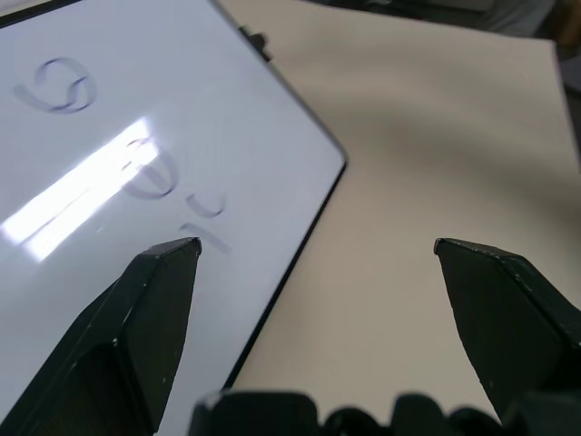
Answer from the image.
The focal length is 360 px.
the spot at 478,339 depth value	8.1 cm.
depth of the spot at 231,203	21.3 cm.
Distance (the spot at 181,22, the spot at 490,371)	25.7 cm.
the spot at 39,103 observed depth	16.6 cm.
